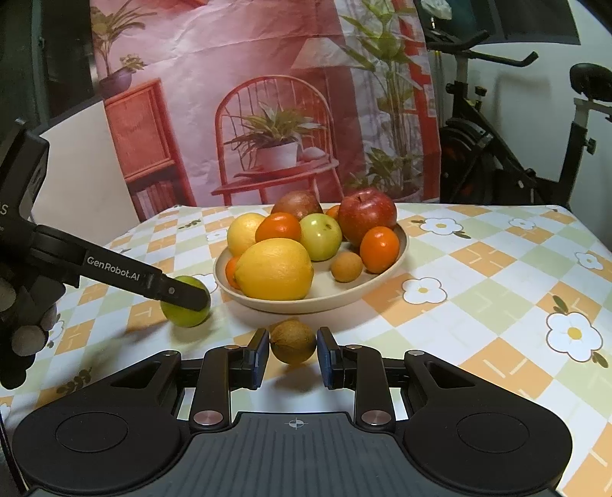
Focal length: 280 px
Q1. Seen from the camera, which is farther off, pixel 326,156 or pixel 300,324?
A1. pixel 326,156

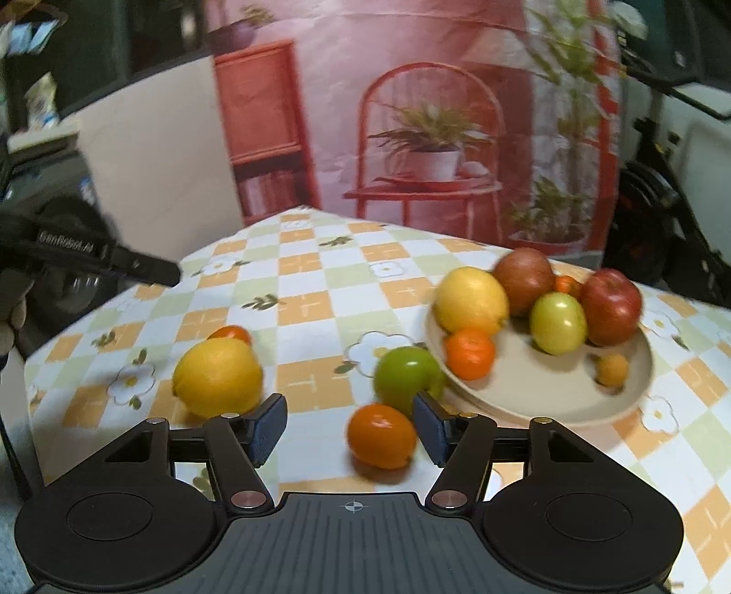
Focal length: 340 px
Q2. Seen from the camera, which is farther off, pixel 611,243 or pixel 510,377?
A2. pixel 611,243

